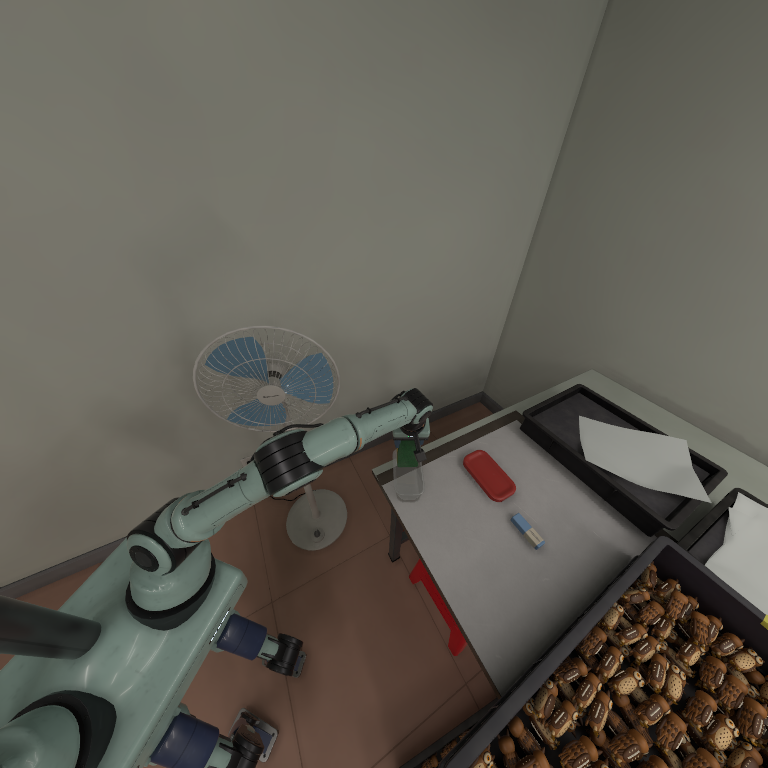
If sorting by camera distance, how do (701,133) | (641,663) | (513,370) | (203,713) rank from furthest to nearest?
(513,370) → (203,713) → (701,133) → (641,663)

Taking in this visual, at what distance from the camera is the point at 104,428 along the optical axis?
102.5cm

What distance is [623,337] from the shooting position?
4.133 feet

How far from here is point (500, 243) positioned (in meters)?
1.41

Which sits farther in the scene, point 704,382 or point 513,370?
point 513,370

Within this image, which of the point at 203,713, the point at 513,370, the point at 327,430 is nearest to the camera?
the point at 327,430

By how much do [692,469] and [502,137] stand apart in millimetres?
1342

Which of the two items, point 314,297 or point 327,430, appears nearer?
point 327,430

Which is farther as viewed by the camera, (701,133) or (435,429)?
(435,429)

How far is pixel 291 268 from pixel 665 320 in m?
1.48

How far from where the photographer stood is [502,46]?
92.3 centimetres

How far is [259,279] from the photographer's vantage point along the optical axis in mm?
983

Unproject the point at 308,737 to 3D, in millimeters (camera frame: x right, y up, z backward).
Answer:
(-262, -1225, -966)

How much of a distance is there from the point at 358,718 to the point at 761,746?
1.07m

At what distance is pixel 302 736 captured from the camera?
96.7cm

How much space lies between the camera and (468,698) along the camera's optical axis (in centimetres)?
103.9

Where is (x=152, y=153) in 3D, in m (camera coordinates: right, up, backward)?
(-0.582, 0.580, -0.701)

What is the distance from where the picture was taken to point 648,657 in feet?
1.81

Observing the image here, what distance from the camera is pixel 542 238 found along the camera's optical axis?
144.6 cm

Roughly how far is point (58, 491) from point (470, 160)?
6.748 feet

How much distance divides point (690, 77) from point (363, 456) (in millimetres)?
2068

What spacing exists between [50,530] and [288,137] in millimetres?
1759

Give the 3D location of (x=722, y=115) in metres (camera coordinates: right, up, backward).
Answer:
(1.041, 0.826, -0.857)
